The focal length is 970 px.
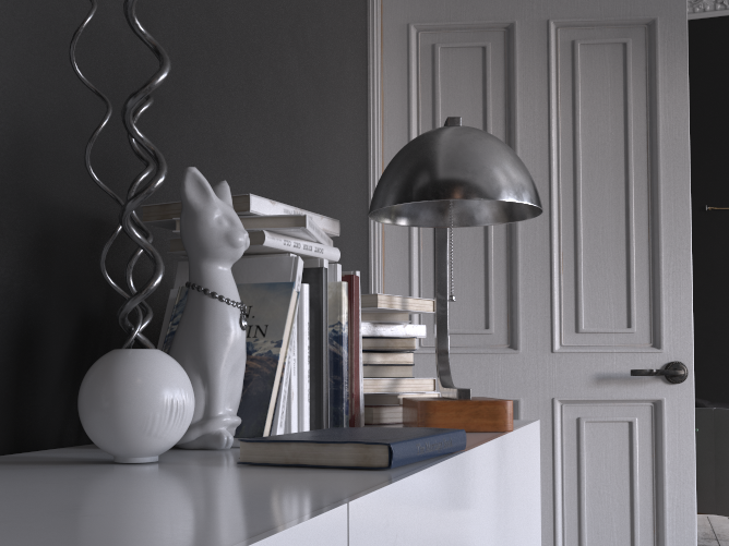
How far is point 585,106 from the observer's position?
3.51 metres

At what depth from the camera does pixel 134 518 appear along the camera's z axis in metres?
0.68

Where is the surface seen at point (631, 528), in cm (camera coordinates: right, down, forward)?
(93, 89, 335)

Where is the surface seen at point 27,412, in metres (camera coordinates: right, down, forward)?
(-0.51, 0.21, 1.42)

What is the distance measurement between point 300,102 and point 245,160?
460mm

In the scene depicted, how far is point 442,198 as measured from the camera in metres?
1.70

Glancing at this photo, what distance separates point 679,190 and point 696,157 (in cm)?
388

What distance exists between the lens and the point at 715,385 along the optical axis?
6.88 metres

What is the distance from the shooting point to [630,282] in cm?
343

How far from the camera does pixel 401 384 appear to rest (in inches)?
79.4

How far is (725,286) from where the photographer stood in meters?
6.94

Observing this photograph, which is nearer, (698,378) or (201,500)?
(201,500)

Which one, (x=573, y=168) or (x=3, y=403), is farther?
(x=573, y=168)

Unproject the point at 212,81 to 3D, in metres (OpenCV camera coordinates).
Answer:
(-0.33, -0.42, 2.12)

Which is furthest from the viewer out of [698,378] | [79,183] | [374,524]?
[698,378]

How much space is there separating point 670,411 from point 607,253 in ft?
1.94

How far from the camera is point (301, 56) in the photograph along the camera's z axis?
106 inches

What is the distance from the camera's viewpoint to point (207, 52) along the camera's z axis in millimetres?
2107

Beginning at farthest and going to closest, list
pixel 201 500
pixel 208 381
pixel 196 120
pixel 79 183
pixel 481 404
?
pixel 196 120 → pixel 481 404 → pixel 79 183 → pixel 208 381 → pixel 201 500

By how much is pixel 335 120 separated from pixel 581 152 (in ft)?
3.26

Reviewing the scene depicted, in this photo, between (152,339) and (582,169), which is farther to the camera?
(582,169)

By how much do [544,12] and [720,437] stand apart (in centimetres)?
261

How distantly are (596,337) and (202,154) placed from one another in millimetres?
1850
